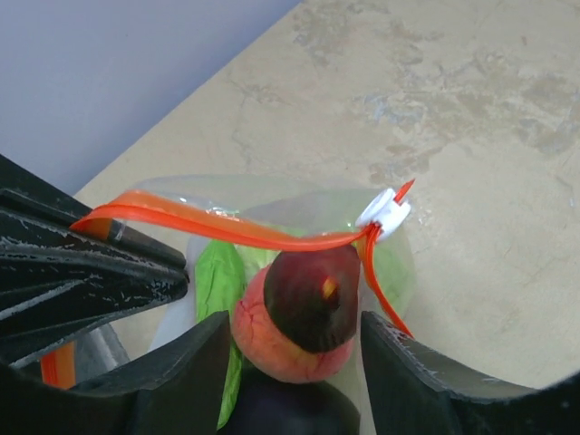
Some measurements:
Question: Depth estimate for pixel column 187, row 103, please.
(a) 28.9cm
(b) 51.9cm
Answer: b

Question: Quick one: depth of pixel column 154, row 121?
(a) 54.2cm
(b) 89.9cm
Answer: a

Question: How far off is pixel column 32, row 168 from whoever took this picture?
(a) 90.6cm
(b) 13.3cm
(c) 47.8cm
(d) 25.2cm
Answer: c

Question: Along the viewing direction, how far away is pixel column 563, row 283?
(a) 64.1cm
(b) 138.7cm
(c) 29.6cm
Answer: c

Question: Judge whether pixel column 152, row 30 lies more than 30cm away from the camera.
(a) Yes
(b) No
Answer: a

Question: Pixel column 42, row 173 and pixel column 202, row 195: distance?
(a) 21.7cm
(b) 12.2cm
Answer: a

